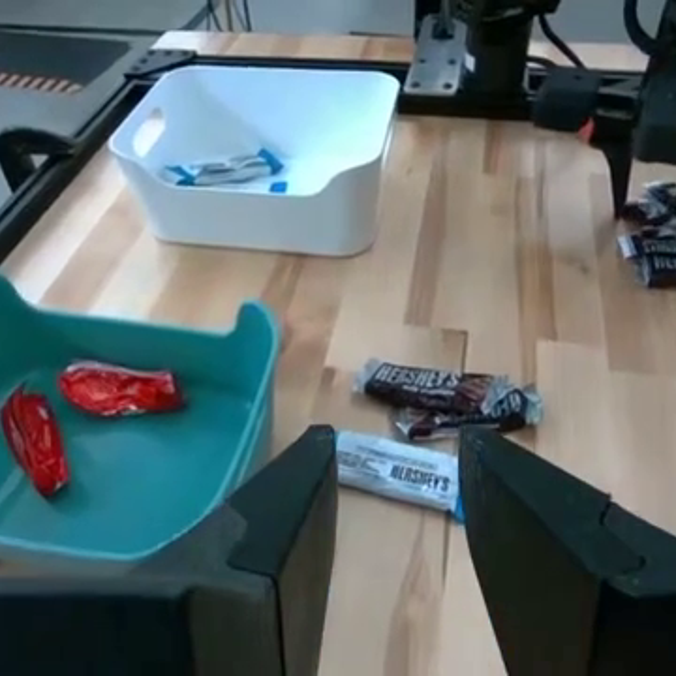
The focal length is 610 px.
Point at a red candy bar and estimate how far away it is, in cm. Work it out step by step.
Location: (109, 391)
Edges: (58, 384), (183, 399)
Apparent span = √((183 − 58)² + (399 − 384)²) = 126 px
True span ≈ 7.6 cm
Depth = focal length × true span / apparent span = 610 × 7.6 / 126 = 36.8 cm
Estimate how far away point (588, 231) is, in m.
0.459
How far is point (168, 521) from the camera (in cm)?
31.6
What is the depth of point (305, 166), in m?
0.526
